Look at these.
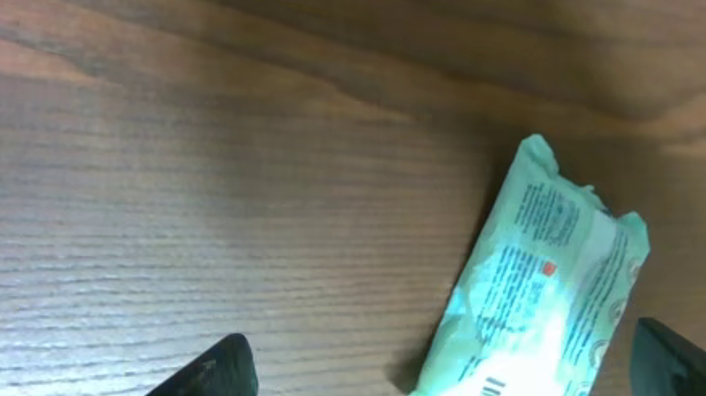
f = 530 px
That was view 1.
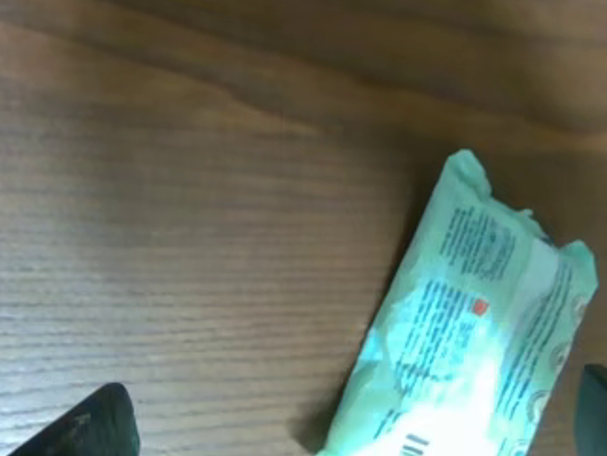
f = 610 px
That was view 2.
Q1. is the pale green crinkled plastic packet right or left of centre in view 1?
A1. right

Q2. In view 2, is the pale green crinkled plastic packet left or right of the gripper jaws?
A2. right

